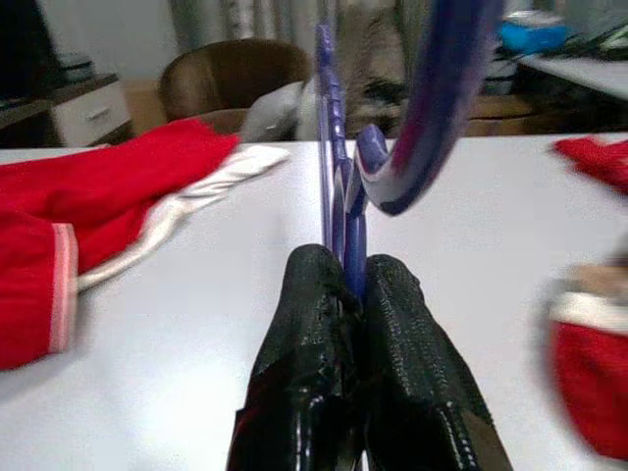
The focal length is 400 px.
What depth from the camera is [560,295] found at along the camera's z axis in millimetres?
302

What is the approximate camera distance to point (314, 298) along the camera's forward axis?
2.83 inches

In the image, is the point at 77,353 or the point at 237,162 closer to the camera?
the point at 77,353

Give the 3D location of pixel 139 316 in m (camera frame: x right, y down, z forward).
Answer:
(-0.138, 0.067, 0.313)

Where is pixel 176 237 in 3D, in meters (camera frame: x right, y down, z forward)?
(-0.144, 0.007, 0.412)

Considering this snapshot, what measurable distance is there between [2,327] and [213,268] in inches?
6.12

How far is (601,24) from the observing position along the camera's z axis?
3.678 ft

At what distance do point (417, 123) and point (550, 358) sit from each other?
0.257m

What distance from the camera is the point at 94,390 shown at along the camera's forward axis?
25.5cm

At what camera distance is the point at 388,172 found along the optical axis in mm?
65

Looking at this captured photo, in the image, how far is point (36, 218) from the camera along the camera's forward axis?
13.41 inches

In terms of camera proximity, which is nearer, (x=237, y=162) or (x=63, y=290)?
(x=63, y=290)

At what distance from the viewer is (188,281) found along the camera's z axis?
349 mm

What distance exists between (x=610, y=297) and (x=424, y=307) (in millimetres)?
244

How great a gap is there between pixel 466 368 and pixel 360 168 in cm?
3.8

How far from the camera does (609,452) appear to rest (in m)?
0.204

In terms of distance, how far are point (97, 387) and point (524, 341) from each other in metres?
0.285

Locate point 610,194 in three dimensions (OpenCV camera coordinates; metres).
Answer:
(0.329, -0.041, 0.442)

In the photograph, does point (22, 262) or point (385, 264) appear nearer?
point (385, 264)

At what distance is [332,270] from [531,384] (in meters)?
0.221

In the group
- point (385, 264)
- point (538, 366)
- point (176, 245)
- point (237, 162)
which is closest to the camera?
point (385, 264)

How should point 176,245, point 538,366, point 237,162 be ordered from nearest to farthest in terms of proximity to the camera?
point 538,366, point 176,245, point 237,162

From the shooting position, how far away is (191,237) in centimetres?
41.1
